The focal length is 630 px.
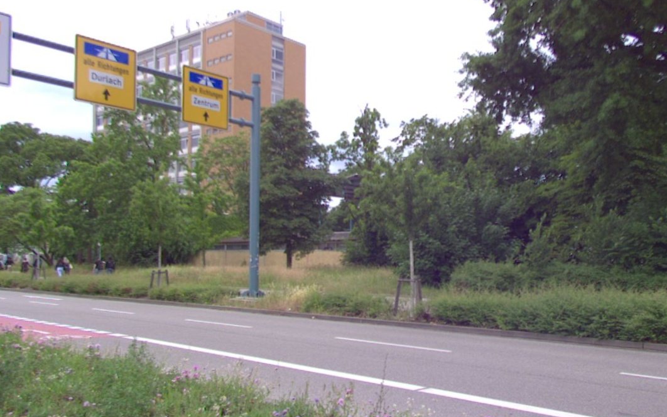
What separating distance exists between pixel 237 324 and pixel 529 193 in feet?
63.3

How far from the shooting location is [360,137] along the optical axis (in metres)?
42.2

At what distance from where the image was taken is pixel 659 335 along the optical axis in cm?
1098

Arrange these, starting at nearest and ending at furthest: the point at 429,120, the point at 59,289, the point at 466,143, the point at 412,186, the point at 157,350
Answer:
the point at 157,350 → the point at 412,186 → the point at 59,289 → the point at 429,120 → the point at 466,143

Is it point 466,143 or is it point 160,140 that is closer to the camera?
point 466,143

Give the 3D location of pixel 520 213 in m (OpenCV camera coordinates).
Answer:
(9.41, 0.25, 30.59)

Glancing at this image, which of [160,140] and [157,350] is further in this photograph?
[160,140]

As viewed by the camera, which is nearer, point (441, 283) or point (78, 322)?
point (78, 322)

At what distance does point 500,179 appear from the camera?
34868 mm

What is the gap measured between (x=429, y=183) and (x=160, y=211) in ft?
46.4

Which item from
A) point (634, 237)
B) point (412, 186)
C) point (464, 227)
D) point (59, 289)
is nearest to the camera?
point (412, 186)

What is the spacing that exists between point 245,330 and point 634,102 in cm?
1232

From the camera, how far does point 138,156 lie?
50.3 metres

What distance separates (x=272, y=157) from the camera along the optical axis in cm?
4198

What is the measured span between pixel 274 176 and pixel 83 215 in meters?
23.3

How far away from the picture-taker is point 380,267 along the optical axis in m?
42.3

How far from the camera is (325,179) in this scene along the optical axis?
38789mm

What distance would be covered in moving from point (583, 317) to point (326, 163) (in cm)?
3079

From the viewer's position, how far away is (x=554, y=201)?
30.6 metres

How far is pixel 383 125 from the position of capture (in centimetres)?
4268

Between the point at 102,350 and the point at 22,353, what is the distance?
171cm

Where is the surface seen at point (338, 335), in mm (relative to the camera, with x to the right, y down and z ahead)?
(133, 2648, 13355)

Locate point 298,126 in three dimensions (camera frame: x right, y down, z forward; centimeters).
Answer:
(-204, -482, 3870)
